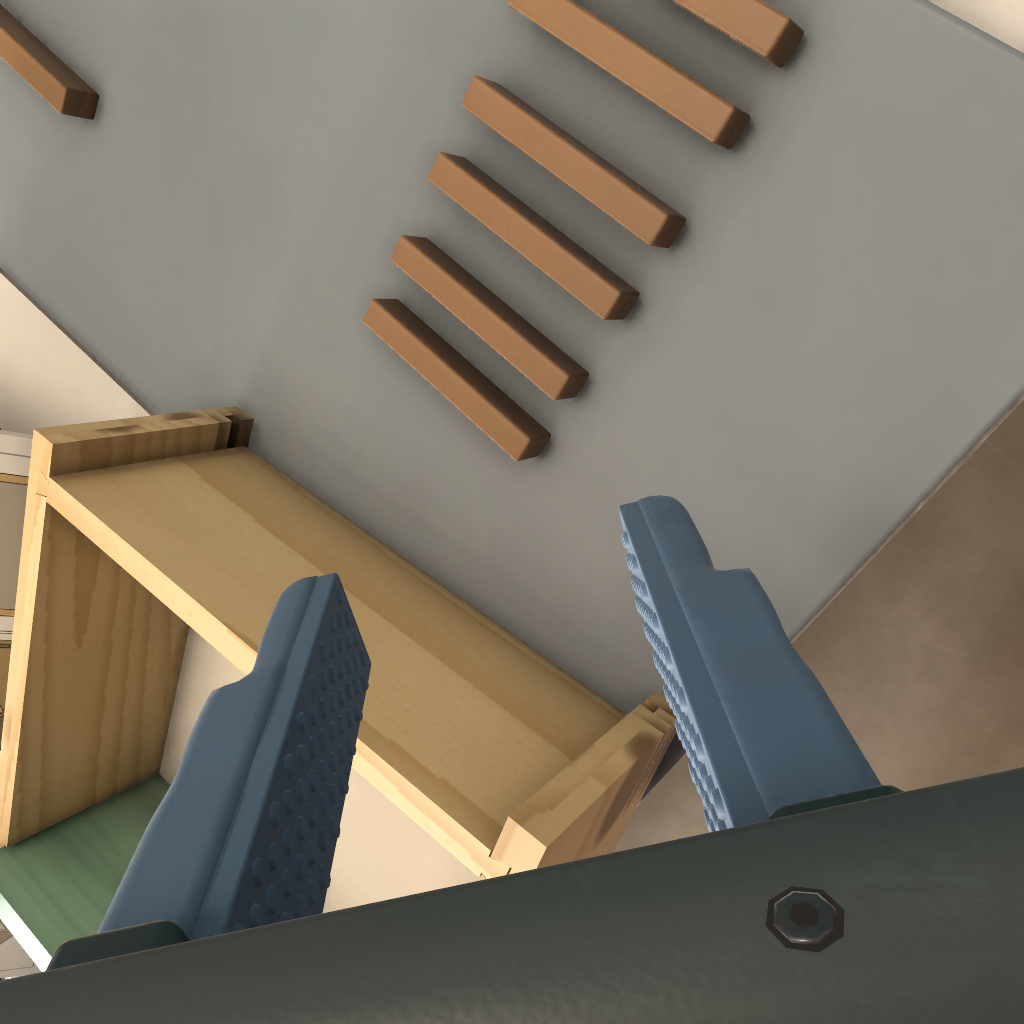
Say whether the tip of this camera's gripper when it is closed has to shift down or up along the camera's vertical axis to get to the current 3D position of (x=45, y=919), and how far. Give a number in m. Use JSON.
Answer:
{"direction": "down", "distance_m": 0.156}

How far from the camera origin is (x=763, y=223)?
242 mm

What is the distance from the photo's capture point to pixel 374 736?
0.246m

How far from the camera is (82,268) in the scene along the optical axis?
1.378 feet

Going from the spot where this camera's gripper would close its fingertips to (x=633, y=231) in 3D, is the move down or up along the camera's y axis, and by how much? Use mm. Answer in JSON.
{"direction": "up", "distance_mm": 93}

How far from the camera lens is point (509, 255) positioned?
28.9cm

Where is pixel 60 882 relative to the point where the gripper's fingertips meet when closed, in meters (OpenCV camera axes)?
(-0.192, 0.148, 0.226)

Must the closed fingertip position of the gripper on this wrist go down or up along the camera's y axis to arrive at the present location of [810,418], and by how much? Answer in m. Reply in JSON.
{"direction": "up", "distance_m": 0.039}

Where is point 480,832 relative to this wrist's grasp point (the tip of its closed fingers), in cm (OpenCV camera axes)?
(-0.4, 7.1, 7.5)

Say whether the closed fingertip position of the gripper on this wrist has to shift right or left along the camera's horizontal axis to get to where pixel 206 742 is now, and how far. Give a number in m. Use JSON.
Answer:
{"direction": "left", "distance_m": 0.035}

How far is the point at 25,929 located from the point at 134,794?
0.258 feet

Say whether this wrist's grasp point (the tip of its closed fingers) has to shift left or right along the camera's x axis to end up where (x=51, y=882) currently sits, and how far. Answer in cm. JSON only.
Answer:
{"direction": "left", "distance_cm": 19.5}

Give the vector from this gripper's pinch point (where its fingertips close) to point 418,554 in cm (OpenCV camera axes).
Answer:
(-3.2, 0.3, 18.4)

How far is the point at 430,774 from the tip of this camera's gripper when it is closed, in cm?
10.8

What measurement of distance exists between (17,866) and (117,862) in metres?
0.040

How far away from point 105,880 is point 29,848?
1.46 inches

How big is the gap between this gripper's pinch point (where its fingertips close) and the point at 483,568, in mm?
168

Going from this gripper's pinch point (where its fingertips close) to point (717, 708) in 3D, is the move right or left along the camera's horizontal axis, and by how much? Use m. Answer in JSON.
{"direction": "right", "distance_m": 0.026}

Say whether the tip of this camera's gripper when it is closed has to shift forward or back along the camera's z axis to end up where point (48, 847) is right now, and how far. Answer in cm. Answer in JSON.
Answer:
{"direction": "forward", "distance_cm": 23.9}

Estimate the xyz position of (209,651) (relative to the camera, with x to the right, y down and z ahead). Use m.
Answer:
(-0.140, 0.064, 0.403)
